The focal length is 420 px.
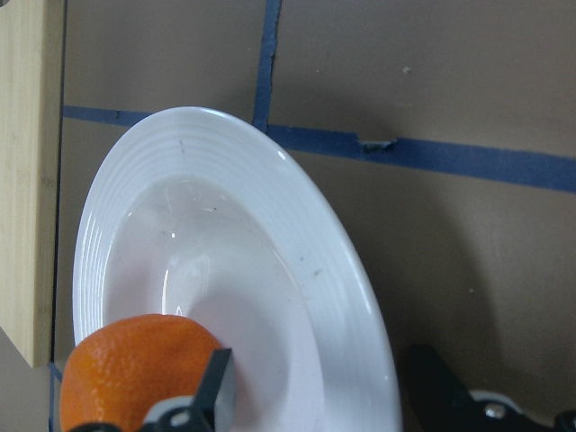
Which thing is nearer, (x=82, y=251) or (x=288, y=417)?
(x=288, y=417)

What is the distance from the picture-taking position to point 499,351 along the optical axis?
0.13m

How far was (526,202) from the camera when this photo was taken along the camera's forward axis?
0.404 ft

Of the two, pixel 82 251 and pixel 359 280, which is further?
pixel 82 251

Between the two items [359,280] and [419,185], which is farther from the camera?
[419,185]

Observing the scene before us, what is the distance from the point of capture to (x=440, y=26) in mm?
137

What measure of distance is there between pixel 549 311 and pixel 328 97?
0.11m

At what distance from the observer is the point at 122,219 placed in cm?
22.6

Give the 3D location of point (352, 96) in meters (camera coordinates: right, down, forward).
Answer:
(0.024, -0.046, 0.161)

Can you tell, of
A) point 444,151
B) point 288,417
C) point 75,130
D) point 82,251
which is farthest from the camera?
point 75,130

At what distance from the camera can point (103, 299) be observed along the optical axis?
246mm

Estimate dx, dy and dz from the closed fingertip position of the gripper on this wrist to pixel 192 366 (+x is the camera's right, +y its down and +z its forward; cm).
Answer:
(-5.4, 0.7, 2.0)

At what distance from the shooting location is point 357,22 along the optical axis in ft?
0.52

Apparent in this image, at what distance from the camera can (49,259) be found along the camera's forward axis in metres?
0.37

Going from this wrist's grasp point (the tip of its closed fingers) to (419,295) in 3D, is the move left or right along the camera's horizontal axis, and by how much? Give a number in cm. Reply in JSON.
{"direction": "right", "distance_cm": 3.4}

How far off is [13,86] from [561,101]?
445 millimetres

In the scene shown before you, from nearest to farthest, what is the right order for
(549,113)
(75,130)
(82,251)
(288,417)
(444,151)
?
(549,113) < (444,151) < (288,417) < (82,251) < (75,130)

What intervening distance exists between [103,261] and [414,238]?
179mm

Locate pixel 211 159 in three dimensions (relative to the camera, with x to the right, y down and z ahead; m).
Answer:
(-0.032, -0.023, 0.168)

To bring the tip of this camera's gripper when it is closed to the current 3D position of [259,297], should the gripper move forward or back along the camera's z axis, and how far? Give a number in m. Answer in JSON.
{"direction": "forward", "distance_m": 0.025}

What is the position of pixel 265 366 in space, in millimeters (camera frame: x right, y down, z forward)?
(-11, 68, 188)

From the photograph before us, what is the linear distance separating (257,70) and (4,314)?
0.41 meters

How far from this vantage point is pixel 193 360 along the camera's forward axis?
7.17 inches

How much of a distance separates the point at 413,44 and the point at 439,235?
0.216 feet

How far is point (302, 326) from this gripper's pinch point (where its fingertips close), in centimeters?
1.6

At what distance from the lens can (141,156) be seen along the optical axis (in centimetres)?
20.2

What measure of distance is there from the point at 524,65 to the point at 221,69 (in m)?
0.14
